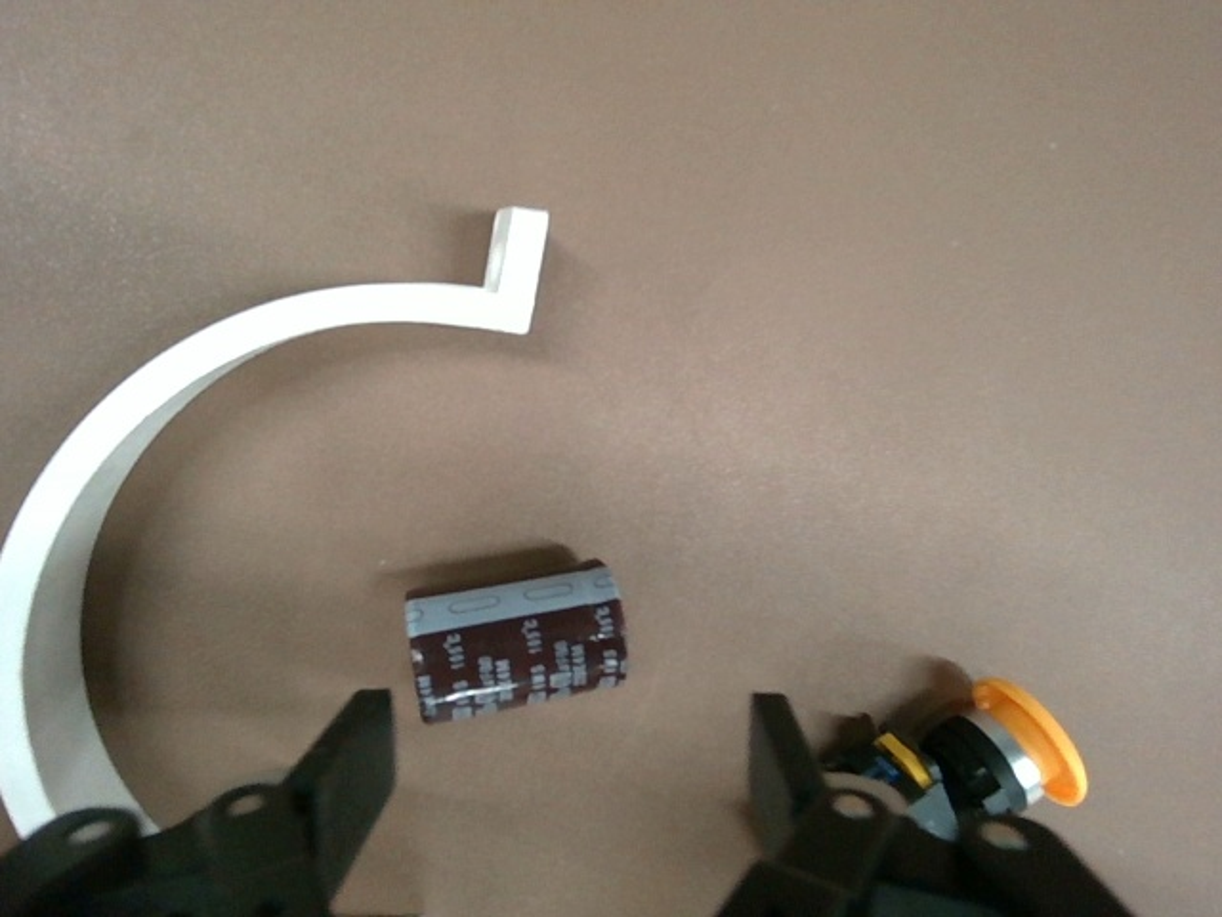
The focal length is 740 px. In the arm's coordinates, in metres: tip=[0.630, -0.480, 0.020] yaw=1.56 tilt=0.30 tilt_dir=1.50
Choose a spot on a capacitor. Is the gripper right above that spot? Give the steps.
Capacitor: pixel (520, 637)
Where the gripper would land: (547, 702)
Offset right in the image ≈ -0.010 m
Offset up in the image ≈ 0.027 m
Image right, in the arm's axes = (cos(yaw), sin(yaw)) = (cos(1.56), sin(1.56)) = (0.011, 1.000)
Image up, in the arm's axes = (-sin(yaw), cos(yaw)) = (-1.000, 0.011)
Move = offset right × image right + offset up × image up = -0.010 × (0.011, 1.000) + 0.027 × (-1.000, 0.011) = (-0.027, -0.010) m
Goal = tip + move = (0.630, -0.480) + (-0.027, -0.010) = (0.603, -0.490) m
Length of the move = √((-0.027)² + (-0.010)²) = 0.029 m
Lined up (within 0.02 m)? 0.029 ≥ 0.02, so no
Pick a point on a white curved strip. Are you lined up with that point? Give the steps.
White curved strip: pixel (130, 421)
Where the gripper would land: (547, 702)
Offset right in the image ≈ -0.080 m
Offset up in the image ≈ 0.075 m
Image right, in the arm's axes = (cos(yaw), sin(yaw)) = (cos(1.56), sin(1.56)) = (0.011, 1.000)
Image up, in the arm's axes = (-sin(yaw), cos(yaw)) = (-1.000, 0.011)
Move = offset right × image right + offset up × image up = -0.080 × (0.011, 1.000) + 0.075 × (-1.000, 0.011) = (-0.076, -0.079) m
Goal = tip + move = (0.630, -0.480) + (-0.076, -0.079) = (0.554, -0.559) m
Length of the move = √((-0.076)² + (-0.079)²) = 0.110 m
Lined up (within 0.02 m)? 0.110 ≥ 0.02, so no
